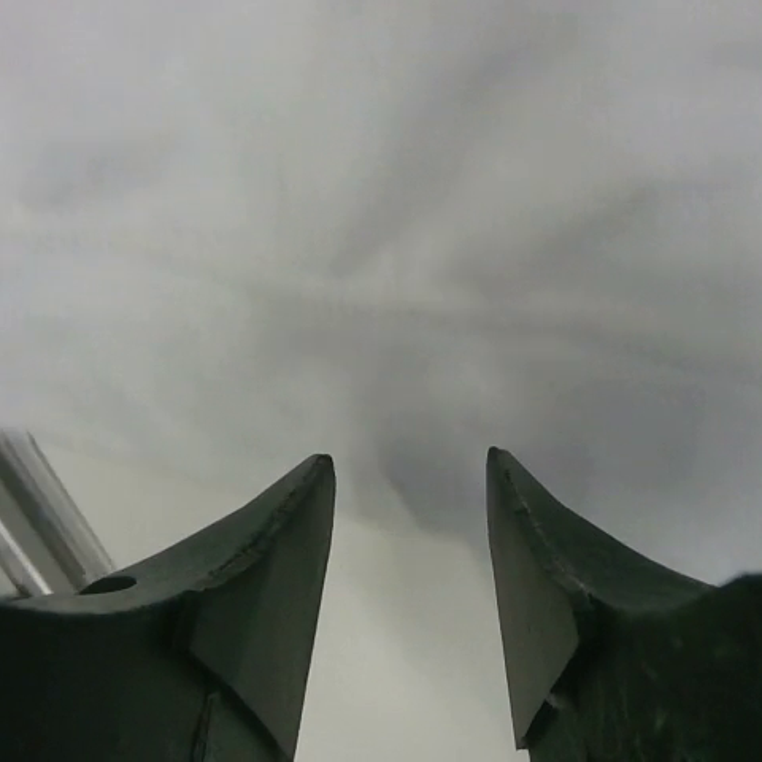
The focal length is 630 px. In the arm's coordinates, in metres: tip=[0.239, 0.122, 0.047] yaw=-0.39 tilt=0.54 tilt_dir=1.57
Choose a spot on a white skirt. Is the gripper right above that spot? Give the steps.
White skirt: at (478, 238)
Going straight down, the gripper lands at: (434, 421)
Offset right in the picture ≈ 0.012 m
Offset up in the picture ≈ 0.049 m
Picture right, in the arm's axes = (cos(yaw), sin(yaw)) = (cos(-0.39), sin(-0.39)) = (0.925, -0.380)
Picture up, in the arm's axes = (-sin(yaw), cos(yaw)) = (0.380, 0.925)
Move = offset right × picture right + offset up × picture up = 0.012 × (0.925, -0.380) + 0.049 × (0.380, 0.925) = (0.030, 0.041) m
Goal = tip + move = (0.239, 0.122) + (0.030, 0.041) = (0.269, 0.163) m
Length of the move = √(0.030² + 0.041²) = 0.051 m
Lined up (within 0.02 m)? 0.051 ≥ 0.02, so no
